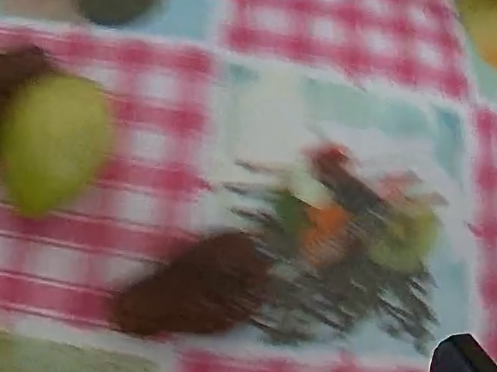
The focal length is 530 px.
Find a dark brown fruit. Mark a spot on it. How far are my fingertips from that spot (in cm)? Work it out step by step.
Where the fingertips would meet: pixel (206, 316), depth ≈ 13.1 cm
Dark brown fruit: pixel (206, 290), depth ≈ 16.1 cm
Ahead = object depth - fingertip depth = 16.1 - 13.1 = 3.0 cm
Right of the fingertips ≈ 0.0 cm
Down from the fingertips ≈ 0.0 cm
Distance = sqrt(ahead^2 + right^2 + down^2) = sqrt(3.0^2 + 0.0^2 + 0.0^2) = 3.0 cm
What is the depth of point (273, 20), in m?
0.238
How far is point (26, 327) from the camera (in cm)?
17.3
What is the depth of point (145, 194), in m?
0.200
